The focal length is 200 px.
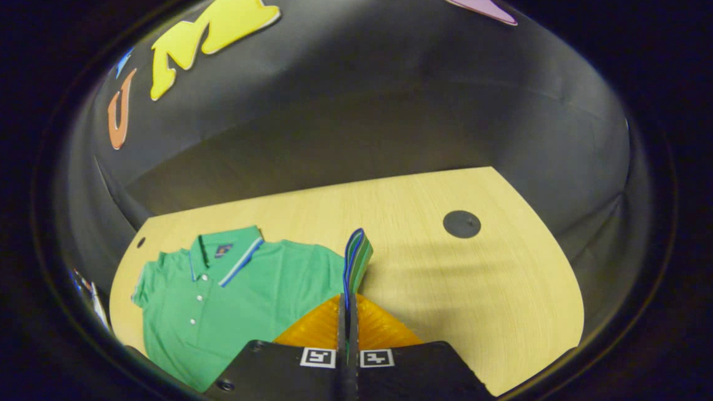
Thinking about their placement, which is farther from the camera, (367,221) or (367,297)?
(367,221)

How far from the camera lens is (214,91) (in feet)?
0.636

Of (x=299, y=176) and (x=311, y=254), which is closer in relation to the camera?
(x=311, y=254)

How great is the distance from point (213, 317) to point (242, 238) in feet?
0.527

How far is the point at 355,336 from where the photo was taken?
0.076 meters

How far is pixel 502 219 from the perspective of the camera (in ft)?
0.772

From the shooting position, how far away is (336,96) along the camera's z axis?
23.0 centimetres

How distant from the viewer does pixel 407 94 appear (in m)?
0.229

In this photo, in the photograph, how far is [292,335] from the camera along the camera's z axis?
0.237ft

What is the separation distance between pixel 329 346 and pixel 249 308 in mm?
179

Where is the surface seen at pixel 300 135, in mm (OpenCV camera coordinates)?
(-85, -113, 280)

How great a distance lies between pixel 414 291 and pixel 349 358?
0.482 feet

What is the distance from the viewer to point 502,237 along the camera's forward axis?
211 millimetres

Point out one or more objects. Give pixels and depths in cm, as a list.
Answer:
- wooden table (479,291): 16.2 cm
- round black cap (461,224): 24.7 cm
- green polo shirt (226,297): 19.4 cm

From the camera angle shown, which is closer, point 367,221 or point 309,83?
point 309,83

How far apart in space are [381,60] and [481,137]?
222 millimetres

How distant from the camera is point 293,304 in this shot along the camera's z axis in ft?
0.621

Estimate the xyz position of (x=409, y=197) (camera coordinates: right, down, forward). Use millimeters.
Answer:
(87, -6, 314)
